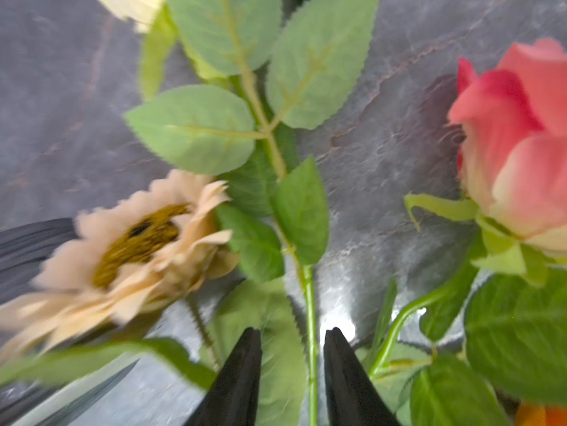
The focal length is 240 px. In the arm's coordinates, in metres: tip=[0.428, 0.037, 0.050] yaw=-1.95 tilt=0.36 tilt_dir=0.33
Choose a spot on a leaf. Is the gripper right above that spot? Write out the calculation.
Leaf: at (320, 52)
Spot straight below the gripper: (306, 296)
Offset right in the image ≈ 0.007 m
Offset up in the image ≈ 0.102 m
Image right, in the arm's axes = (cos(yaw), sin(yaw)) = (cos(-1.95), sin(-1.95)) = (-0.370, -0.929)
Image up, in the arm's axes = (-sin(yaw), cos(yaw)) = (0.929, -0.370)
Move = offset right · image right + offset up · image up = 0.007 · (-0.370, -0.929) + 0.102 · (0.929, -0.370) = (0.092, -0.044) m
Goal = tip + move = (0.428, 0.037) + (0.092, -0.044) = (0.520, -0.007) m
Distance to move = √(0.092² + (-0.044)²) = 0.102 m
Lined up (within 0.02 m)? 0.102 ≥ 0.02, so no
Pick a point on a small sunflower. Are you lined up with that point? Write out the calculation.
Small sunflower: at (147, 250)
Spot straight below the gripper: (306, 296)
Offset right in the image ≈ -0.059 m
Offset up in the image ≈ 0.034 m
Image right, in the arm's axes = (cos(yaw), sin(yaw)) = (cos(-1.95), sin(-1.95)) = (-0.370, -0.929)
Image up, in the arm's axes = (-sin(yaw), cos(yaw)) = (0.929, -0.370)
Move = offset right · image right + offset up · image up = -0.059 · (-0.370, -0.929) + 0.034 · (0.929, -0.370) = (0.053, 0.042) m
Goal = tip + move = (0.428, 0.037) + (0.053, 0.042) = (0.481, 0.079) m
Distance to move = √(0.053² + 0.042²) = 0.068 m
Lined up (within 0.02 m)? 0.068 ≥ 0.02, so no
